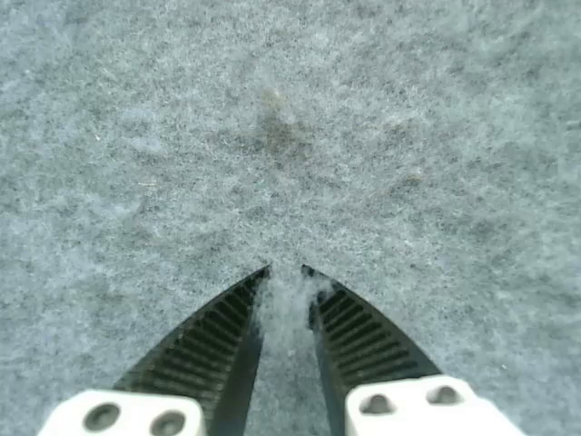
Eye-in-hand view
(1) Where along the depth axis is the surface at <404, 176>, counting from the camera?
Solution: around 13.7 cm
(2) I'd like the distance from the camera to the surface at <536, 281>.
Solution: around 13.0 cm
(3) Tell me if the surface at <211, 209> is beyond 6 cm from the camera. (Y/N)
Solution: Y
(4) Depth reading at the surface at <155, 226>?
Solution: around 14.3 cm
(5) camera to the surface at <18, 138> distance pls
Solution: around 15.2 cm
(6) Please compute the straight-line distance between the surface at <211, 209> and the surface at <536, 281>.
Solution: around 10.8 cm
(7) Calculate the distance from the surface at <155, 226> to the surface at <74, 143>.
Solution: around 4.4 cm
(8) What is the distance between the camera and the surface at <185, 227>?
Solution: around 14.2 cm
